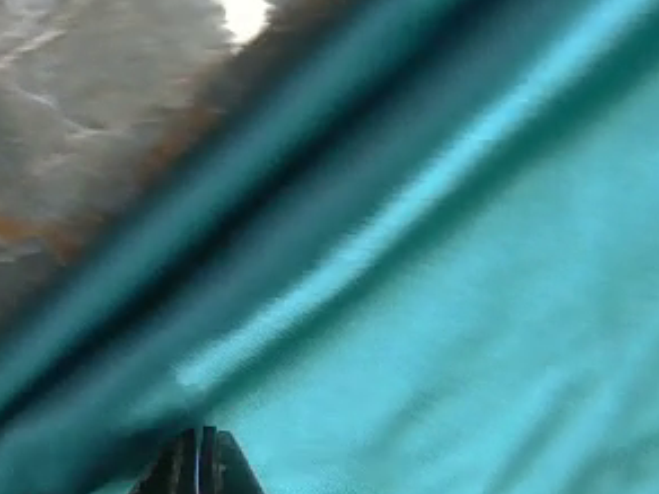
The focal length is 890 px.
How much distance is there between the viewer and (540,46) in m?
0.132

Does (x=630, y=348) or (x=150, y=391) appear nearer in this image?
(x=150, y=391)

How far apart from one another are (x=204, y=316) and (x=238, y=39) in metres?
0.042

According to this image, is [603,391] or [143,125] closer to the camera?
[143,125]

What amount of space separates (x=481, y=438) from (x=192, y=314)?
0.276 feet

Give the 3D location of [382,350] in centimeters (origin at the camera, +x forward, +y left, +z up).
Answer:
(16.4, -0.9, -1.9)

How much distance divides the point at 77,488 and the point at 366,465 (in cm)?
6.3

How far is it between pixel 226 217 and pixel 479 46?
4.3cm

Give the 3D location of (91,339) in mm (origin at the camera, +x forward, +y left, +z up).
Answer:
(131, 36, -14)

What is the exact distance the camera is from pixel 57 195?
0.388 feet

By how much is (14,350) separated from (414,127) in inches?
2.64

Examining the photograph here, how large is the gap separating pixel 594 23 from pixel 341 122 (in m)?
0.038

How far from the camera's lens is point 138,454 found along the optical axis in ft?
0.483

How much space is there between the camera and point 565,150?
0.153 metres

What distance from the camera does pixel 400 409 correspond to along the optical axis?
0.175m

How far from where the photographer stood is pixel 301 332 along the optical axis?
0.150 metres

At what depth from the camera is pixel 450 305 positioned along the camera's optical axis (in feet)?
0.539

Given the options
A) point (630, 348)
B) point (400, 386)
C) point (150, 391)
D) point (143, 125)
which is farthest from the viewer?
point (630, 348)

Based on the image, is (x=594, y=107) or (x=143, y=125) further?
(x=594, y=107)

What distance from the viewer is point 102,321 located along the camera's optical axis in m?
0.130

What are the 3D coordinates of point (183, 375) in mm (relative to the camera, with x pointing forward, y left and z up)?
(141, 24, -21)

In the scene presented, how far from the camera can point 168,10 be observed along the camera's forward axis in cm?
11.1

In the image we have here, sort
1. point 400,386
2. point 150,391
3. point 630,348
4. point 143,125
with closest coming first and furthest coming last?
point 143,125, point 150,391, point 400,386, point 630,348
